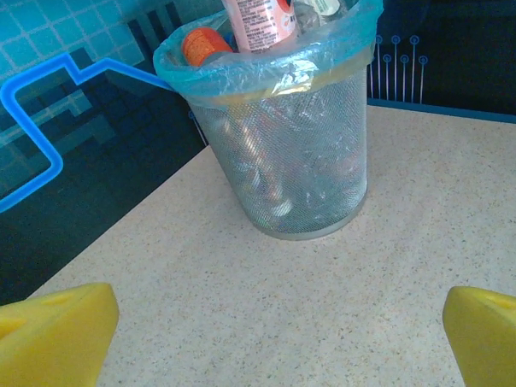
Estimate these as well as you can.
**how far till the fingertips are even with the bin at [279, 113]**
Around 28.2cm forward.

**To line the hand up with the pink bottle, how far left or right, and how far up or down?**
Approximately 1.9cm to the left and 7.8cm up.

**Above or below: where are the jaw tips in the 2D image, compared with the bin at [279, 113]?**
In the 2D image, the jaw tips are below the bin at [279, 113].

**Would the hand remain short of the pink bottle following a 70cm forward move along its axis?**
no

